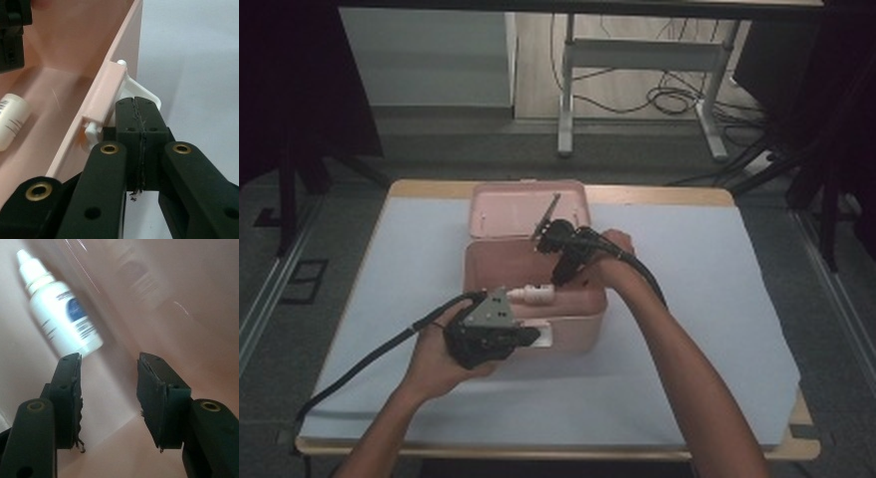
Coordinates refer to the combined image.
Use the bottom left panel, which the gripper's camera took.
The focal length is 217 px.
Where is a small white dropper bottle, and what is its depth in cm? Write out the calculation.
Location: (60, 314)
Opposite edges: (33, 314), (72, 292)
Size in the image = √((72 - 33)² + (314 - 292)²) = 45 px
Physical size ≈ 3.3 cm
Distance from the camera = focal length · physical size / size in the image = 217 · 3.3 / 45 = 15.9 cm
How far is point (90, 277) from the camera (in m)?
0.166
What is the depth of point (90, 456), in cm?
16.8
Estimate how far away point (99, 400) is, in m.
0.172
